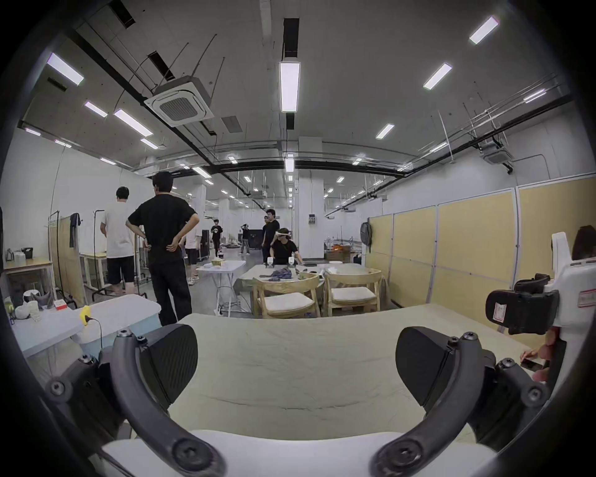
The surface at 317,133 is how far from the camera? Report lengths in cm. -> 655.9 centimetres.
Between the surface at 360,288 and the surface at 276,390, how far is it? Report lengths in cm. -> 158.6 centimetres.
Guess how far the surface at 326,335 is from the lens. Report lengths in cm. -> 92.5 centimetres.
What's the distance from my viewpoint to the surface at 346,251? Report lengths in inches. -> 271.6 inches.
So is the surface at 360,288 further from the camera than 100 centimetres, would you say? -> Yep.
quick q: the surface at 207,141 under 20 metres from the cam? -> Yep.
